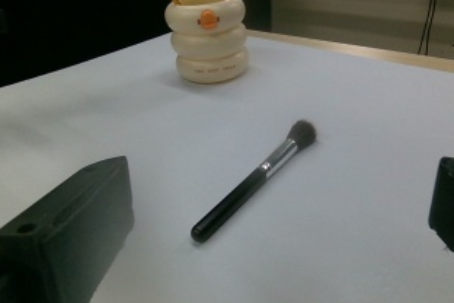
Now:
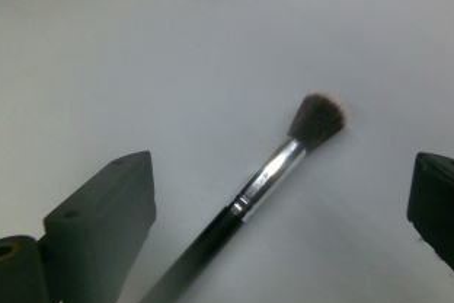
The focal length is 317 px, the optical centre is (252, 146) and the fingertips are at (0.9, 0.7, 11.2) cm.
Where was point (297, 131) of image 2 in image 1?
[294, 135]
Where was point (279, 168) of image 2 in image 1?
[282, 153]
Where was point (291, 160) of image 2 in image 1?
[288, 151]
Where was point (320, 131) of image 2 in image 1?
[304, 138]
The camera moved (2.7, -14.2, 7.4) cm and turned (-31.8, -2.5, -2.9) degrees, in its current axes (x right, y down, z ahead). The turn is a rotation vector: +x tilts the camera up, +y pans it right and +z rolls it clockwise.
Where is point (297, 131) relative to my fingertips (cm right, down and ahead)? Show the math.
Match in image 1: (294, 135)
Lens distortion: small
Corrected for the turn = (294, 135) rotated by (31.8, 2.5, 2.9) degrees = (324, -64)
Parallax in y = -64 − 131 = -195 px
Pixels from centre = -64 − 146 = -210 px
Depth = (focal length × move down − pixels from centre × move ahead) ÷ parallax = (317 × (-14.2) − (-210) × 7.4) ÷ (-195) = (-4501.4 − (-1554)) ÷ (-195) = -2947.4 ÷ (-195) = 15.1 cm
Right of the camera = (x − centre x) × depth ÷ focal length = (297 − 252) × 15.1 ÷ 317 = 2.1 cm
Down from the camera = (y − centre y) × depth ÷ focal length = (131 − 146) × 15.1 ÷ 317 = -0.7 cm
From the fingertips = (right, down, depth) − fingertips = (2.1, -0.7, 15.1) − (0.9, 0.7, 11.2) = (1.2, -1.4, 3.9) cm
Between the fingers? no
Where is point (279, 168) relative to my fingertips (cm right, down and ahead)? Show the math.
Match in image 1: (282, 153)
Lens distortion: small
Corrected for the turn = (282, 153) rotated by (31.8, 2.5, 2.9) degrees = (307, -39)
Parallax in y = -39 − 168 = -207 px
Pixels from centre = -39 − 146 = -185 px
Depth = (focal length × move down − pixels from centre × move ahead) ÷ parallax = (317 × (-14.2) − (-185) × 7.4) ÷ (-207) = (-4501.4 − (-1369)) ÷ (-207) = -3132.4 ÷ (-207) = 15.1 cm
Right of the camera = (x − centre x) × depth ÷ focal length = (279 − 252) × 15.1 ÷ 317 = 1.3 cm
Down from the camera = (y − centre y) × depth ÷ focal length = (168 − 146) × 15.1 ÷ 317 = 1.0 cm
From the fingertips = (right, down, depth) − fingertips = (1.3, 1.0, 15.1) − (0.9, 0.7, 11.2) = (0.4, 0.3, 3.9) cm
Between the fingers? no
